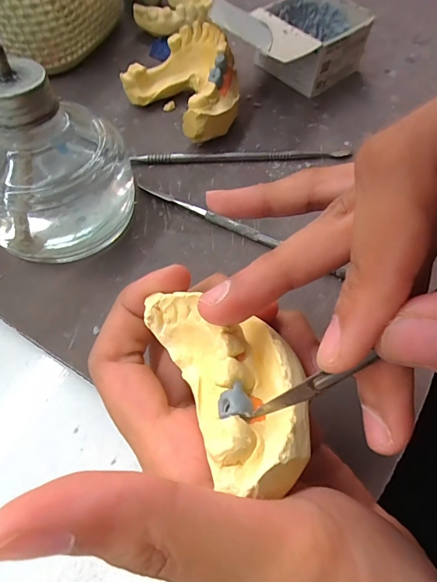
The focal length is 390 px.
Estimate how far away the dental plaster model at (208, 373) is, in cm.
10.5
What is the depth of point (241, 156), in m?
0.227
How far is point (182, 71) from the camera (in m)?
0.215
